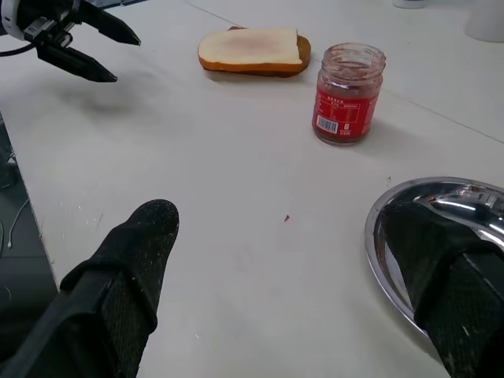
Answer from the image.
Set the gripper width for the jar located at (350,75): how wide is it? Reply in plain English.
The span of the jar located at (350,75) from edge to edge is 0.053 m.
